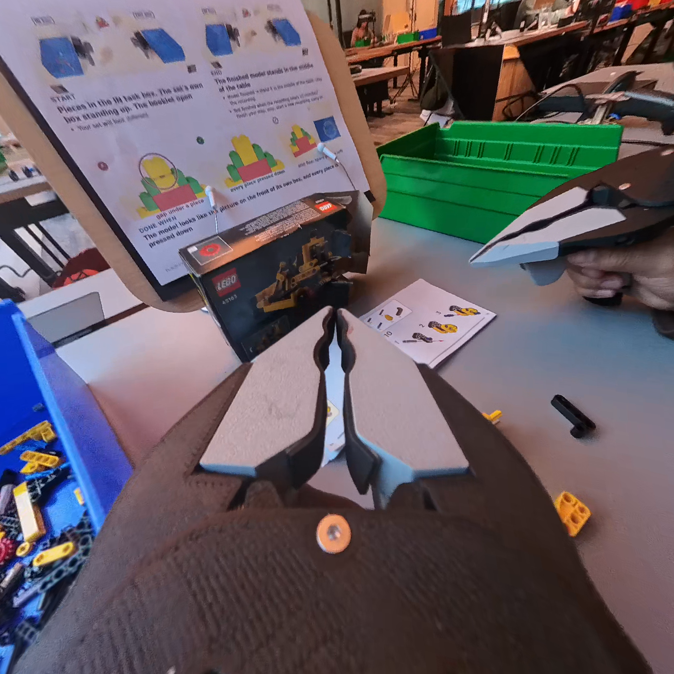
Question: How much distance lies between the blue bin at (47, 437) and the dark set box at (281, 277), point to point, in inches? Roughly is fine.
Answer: 10 in

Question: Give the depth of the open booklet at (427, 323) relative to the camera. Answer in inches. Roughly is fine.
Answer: 12 in

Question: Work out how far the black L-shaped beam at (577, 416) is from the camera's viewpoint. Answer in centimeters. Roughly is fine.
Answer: 21 cm

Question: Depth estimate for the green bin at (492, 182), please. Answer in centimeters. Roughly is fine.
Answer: 34 cm

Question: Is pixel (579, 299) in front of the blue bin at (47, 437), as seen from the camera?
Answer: No

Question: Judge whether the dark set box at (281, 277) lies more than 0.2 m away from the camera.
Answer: Yes

